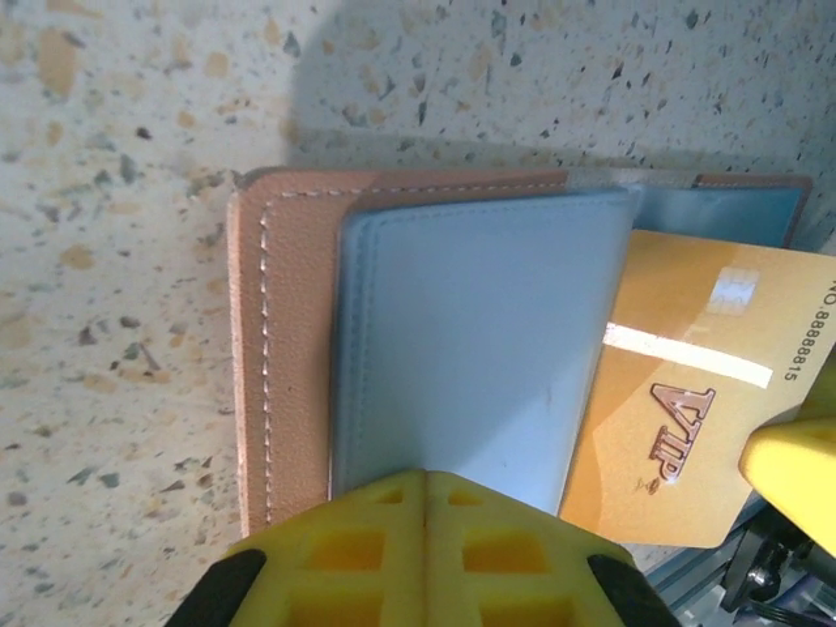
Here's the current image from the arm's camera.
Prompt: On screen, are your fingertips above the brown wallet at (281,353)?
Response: no

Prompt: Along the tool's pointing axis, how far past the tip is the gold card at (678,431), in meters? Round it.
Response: 0.03 m

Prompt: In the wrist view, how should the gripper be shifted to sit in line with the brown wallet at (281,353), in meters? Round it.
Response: left by 0.02 m / up by 0.04 m

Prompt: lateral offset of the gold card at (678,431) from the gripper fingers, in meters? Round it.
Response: right by 0.06 m

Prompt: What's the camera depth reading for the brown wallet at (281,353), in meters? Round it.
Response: 0.07 m

